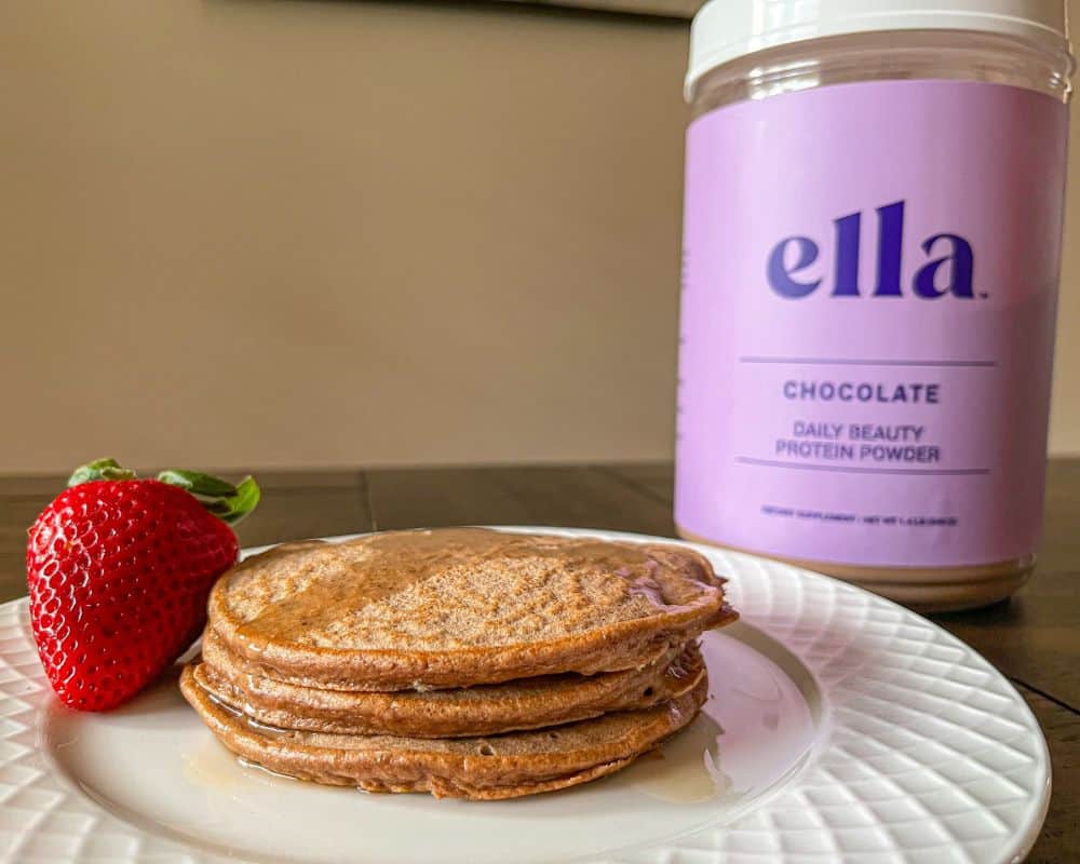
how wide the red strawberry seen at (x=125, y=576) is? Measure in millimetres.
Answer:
About 44mm.
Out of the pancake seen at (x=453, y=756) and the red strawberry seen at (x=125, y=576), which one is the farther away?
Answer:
The red strawberry.
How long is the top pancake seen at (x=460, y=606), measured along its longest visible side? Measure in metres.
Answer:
About 0.106m.
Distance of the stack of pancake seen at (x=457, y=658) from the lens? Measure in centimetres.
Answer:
About 26.5cm.
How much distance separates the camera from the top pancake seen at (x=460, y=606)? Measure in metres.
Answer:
About 0.287m.
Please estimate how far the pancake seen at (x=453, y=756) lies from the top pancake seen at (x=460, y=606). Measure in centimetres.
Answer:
About 3.3cm.
